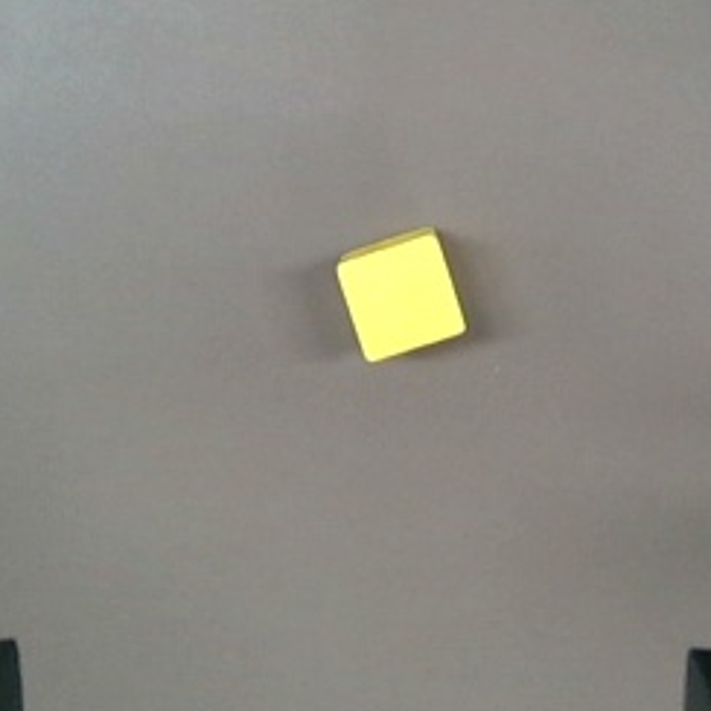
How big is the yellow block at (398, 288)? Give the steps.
True size ≈ 5.2 cm
Edges: (383, 243), (418, 348)
Apparent size = √((418 - 383)² + (348 - 243)²) = 111 px
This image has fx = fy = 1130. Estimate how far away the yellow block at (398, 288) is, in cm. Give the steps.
Distance from the camera = focal length · true size / apparent size = 1130 · 5.2 / 111 = 52.9 cm
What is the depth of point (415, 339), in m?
0.530
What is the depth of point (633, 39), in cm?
56.2
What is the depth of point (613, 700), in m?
0.600
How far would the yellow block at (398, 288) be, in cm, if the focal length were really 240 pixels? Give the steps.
Distance from the camera = focal length · true size / apparent size = 240 · 5.2 / 111 = 11.2 cm
